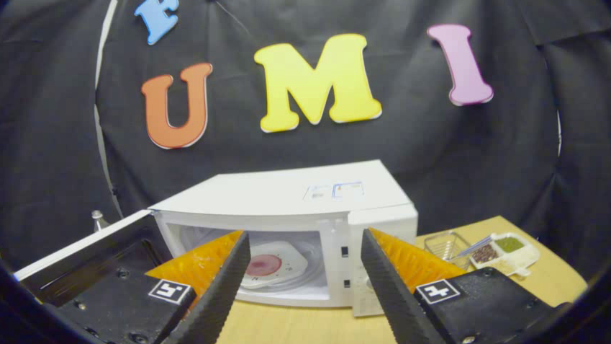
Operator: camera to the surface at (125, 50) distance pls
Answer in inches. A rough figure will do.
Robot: 22 in, roughly.
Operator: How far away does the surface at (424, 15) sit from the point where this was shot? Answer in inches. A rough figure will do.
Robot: Roughly 19 in from the viewpoint.
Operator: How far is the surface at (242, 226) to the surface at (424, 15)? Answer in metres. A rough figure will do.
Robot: My estimate is 0.80 m.
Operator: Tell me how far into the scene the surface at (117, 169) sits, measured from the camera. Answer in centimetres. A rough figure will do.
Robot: It's about 63 cm away.
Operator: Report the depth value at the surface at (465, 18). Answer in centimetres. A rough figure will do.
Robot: Around 45 cm.
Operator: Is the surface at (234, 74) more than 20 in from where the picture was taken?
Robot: yes
